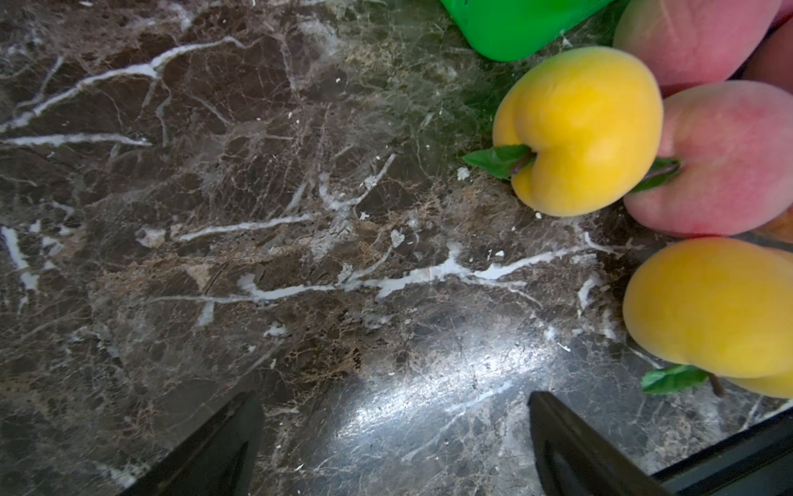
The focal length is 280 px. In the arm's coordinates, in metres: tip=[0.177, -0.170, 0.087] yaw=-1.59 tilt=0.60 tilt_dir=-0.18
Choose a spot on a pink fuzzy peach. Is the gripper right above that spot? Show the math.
Pink fuzzy peach: pixel (711, 184)
Where the gripper would land: (380, 348)
Gap right in the image ≈ 0.170 m
Gap up in the image ≈ 0.085 m
Image right, in the arm's axes = (cos(yaw), sin(yaw)) = (cos(-1.59), sin(-1.59)) = (-0.019, -1.000)
Image up, in the arm's axes = (-sin(yaw), cos(yaw)) = (1.000, -0.019)
Move = gap right × image right + gap up × image up = 0.170 × (-0.019, -1.000) + 0.085 × (1.000, -0.019) = (0.082, -0.172) m
New position = tip + move = (0.177, -0.170) + (0.082, -0.172) = (0.259, -0.342) m
Distance to move = √(0.082² + (-0.172)²) = 0.191 m
Lined up (within 0.02 m)? 0.191 ≥ 0.02, so no
